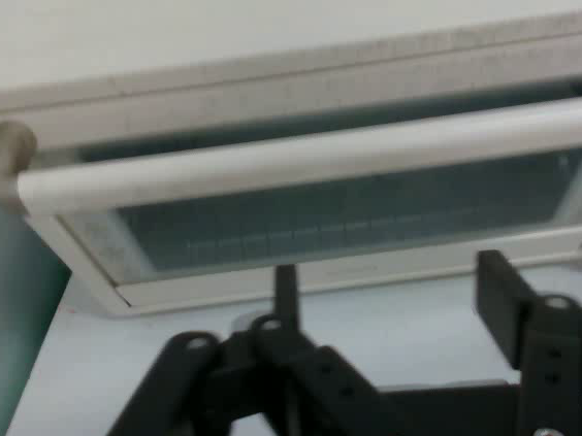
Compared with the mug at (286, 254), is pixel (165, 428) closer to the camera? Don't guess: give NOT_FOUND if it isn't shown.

NOT_FOUND

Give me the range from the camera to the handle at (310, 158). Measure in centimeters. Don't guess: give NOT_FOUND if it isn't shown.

I'd say 29.3 centimetres.

